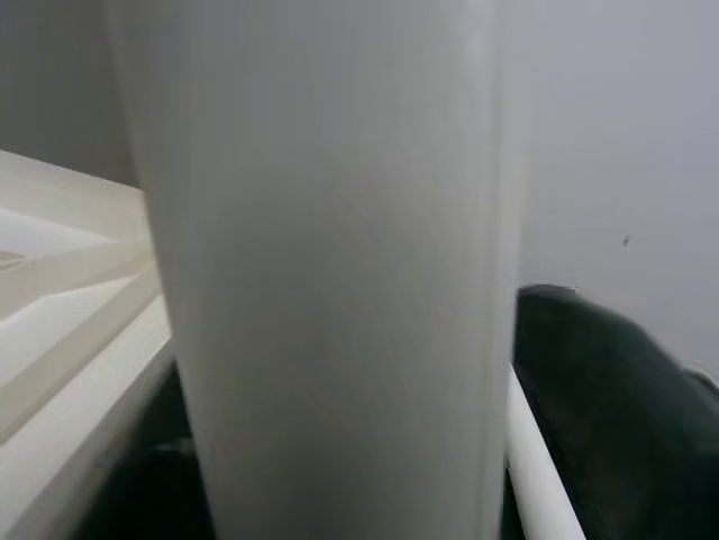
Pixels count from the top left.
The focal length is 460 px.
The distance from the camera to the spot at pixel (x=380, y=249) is 5.3 centimeters.
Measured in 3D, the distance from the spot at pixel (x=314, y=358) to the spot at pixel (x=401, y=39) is 3.8 centimeters.
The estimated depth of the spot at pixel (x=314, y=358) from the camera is 5.3 centimeters.
